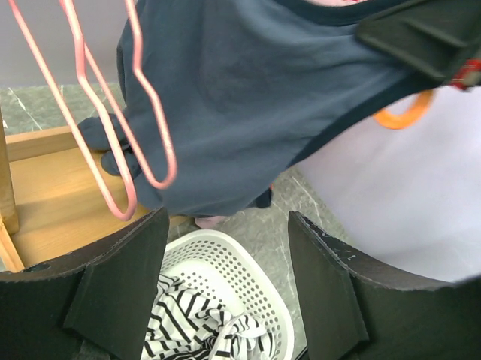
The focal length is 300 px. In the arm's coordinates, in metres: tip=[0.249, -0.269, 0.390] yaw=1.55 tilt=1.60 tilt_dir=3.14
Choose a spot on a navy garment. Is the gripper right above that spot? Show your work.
Navy garment: at (259, 80)
Going straight down, the gripper lands at: (111, 350)
Offset right in the image ≈ 0.035 m
Offset up in the image ≈ 0.186 m
Image right, in the arm's axes = (cos(yaw), sin(yaw)) = (cos(1.55), sin(1.55)) = (0.021, 1.000)
Image up, in the arm's axes = (-sin(yaw), cos(yaw)) = (-1.000, 0.021)
Move = offset right × image right + offset up × image up = 0.035 × (0.021, 1.000) + 0.186 × (-1.000, 0.021) = (-0.185, 0.039) m
Target = tip + move = (0.249, -0.269) + (-0.185, 0.039) = (0.064, -0.230) m
Distance to move = √((-0.185)² + 0.039²) = 0.189 m
Lined up (within 0.02 m)? 0.189 ≥ 0.02, so no
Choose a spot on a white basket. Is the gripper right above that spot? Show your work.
White basket: at (214, 266)
Going straight down, the gripper lands at: (111, 350)
Offset right in the image ≈ 0.135 m
Offset up in the image ≈ 0.148 m
Image right, in the arm's axes = (cos(yaw), sin(yaw)) = (cos(1.55), sin(1.55)) = (0.021, 1.000)
Image up, in the arm's axes = (-sin(yaw), cos(yaw)) = (-1.000, 0.021)
Move = offset right × image right + offset up × image up = 0.135 × (0.021, 1.000) + 0.148 × (-1.000, 0.021) = (-0.145, 0.138) m
Target = tip + move = (0.249, -0.269) + (-0.145, 0.138) = (0.104, -0.131) m
Distance to move = √((-0.145)² + 0.138²) = 0.200 m
Lined up (within 0.02 m)? 0.200 ≥ 0.02, so no
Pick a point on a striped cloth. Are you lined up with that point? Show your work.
Striped cloth: at (191, 326)
Going straight down, the gripper lands at: (111, 350)
Offset right in the image ≈ 0.084 m
Offset up in the image ≈ 0.026 m
Image right, in the arm's axes = (cos(yaw), sin(yaw)) = (cos(1.55), sin(1.55)) = (0.021, 1.000)
Image up, in the arm's axes = (-sin(yaw), cos(yaw)) = (-1.000, 0.021)
Move = offset right × image right + offset up × image up = 0.084 × (0.021, 1.000) + 0.026 × (-1.000, 0.021) = (-0.024, 0.085) m
Target = tip + move = (0.249, -0.269) + (-0.024, 0.085) = (0.225, -0.184) m
Distance to move = √((-0.024)² + 0.085²) = 0.088 m
Lined up (within 0.02 m)? 0.088 ≥ 0.02, so no
